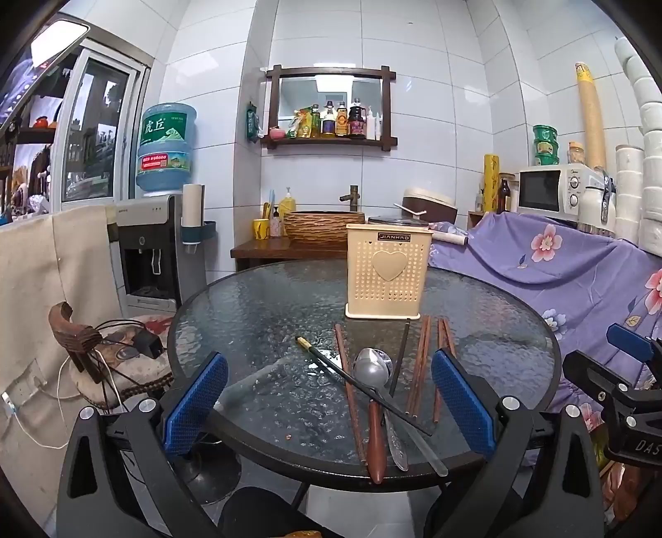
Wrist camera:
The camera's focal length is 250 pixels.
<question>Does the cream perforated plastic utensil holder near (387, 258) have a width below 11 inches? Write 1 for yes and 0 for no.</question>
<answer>1</answer>
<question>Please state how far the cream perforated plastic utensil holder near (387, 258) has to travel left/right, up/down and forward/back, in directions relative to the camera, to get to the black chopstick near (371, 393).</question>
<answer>1.9 inches left / 5.9 inches down / 6.3 inches back</answer>
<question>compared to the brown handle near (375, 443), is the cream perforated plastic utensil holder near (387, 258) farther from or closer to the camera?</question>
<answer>farther</answer>
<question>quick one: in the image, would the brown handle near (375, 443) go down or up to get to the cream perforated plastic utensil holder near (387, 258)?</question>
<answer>up</answer>
